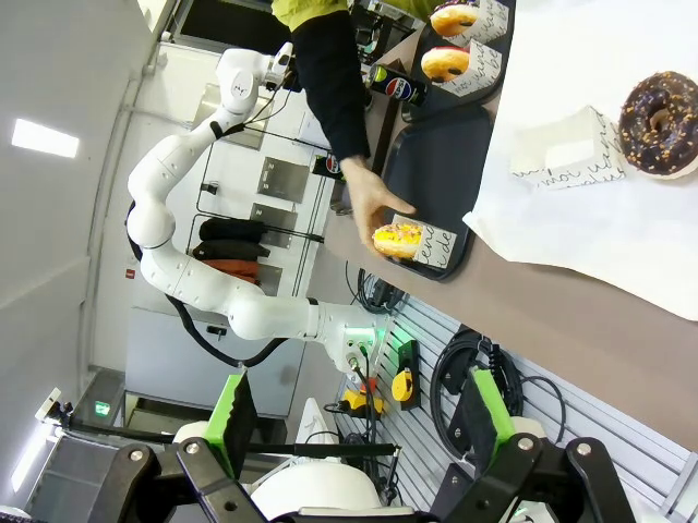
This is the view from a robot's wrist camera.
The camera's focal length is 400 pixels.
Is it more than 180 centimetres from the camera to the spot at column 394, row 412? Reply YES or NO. NO.
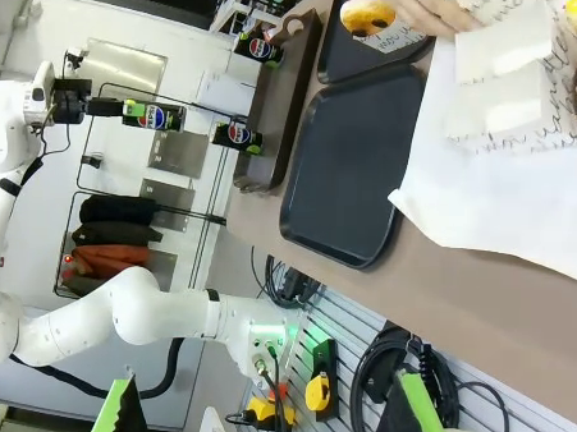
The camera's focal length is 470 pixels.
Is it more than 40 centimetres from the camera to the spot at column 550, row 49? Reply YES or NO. NO.
